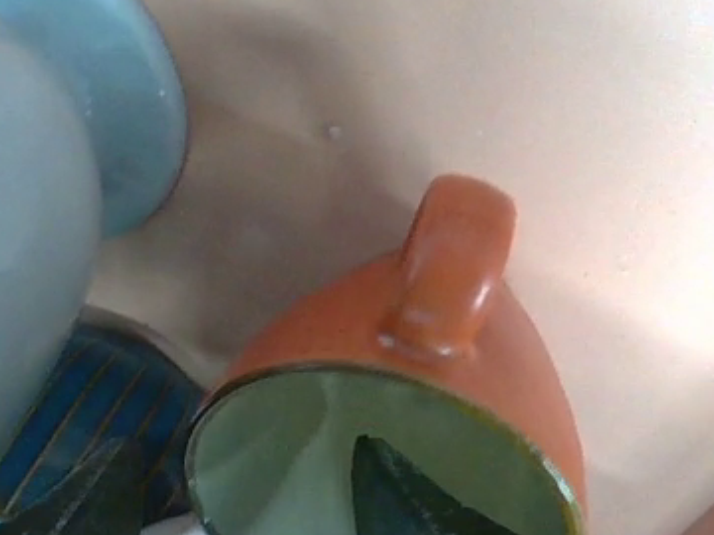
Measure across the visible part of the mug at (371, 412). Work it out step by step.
Actual size: about 6.5 cm
Opposite edges: (190, 473), (545, 355)
Size in pixels = sqrt((545 - 190)^2 + (473 - 355)^2) = 374 px
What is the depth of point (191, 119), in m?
0.156
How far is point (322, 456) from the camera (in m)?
0.150
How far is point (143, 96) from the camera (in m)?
0.150
